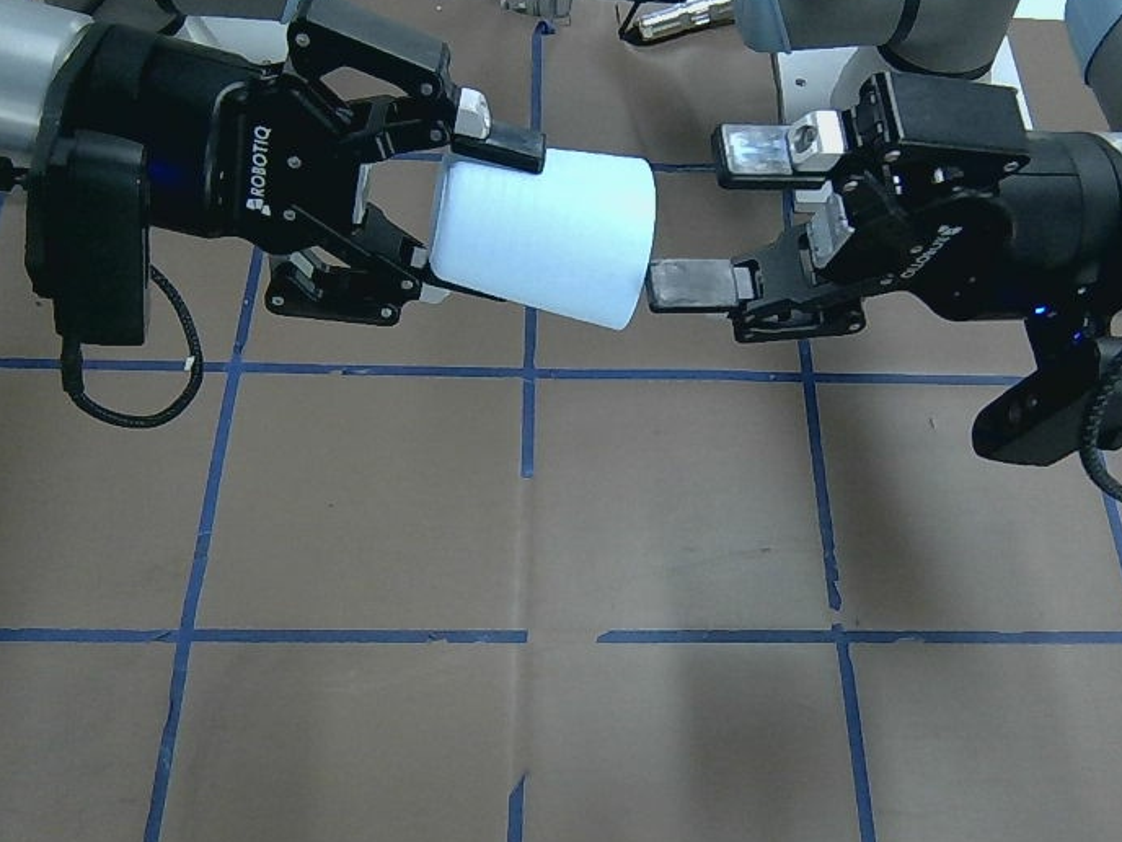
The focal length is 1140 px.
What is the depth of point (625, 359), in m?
0.98
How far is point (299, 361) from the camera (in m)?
0.96
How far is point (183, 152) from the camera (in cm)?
43.2
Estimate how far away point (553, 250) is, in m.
0.46
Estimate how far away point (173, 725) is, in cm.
80.4
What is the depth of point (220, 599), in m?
0.86
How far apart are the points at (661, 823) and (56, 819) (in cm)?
41.2
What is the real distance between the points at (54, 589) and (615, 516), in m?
0.43
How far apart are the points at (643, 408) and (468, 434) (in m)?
0.15
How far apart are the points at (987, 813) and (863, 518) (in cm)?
24.1
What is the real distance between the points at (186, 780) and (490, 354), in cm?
41.4
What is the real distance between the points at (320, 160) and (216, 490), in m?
0.51
